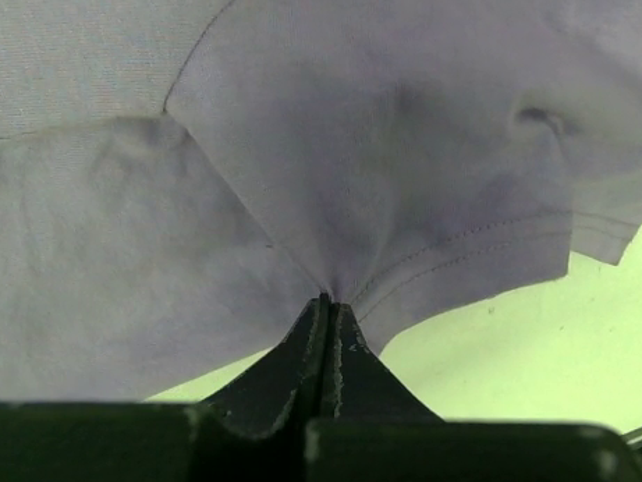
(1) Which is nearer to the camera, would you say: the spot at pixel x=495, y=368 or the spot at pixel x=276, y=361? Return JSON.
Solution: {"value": "spot at pixel x=276, y=361"}
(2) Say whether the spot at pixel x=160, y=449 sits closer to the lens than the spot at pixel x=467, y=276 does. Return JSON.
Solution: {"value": true}
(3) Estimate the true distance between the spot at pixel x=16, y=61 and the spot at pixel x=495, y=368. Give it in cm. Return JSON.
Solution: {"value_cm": 21.6}
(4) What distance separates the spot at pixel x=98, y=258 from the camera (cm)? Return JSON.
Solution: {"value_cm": 16.2}
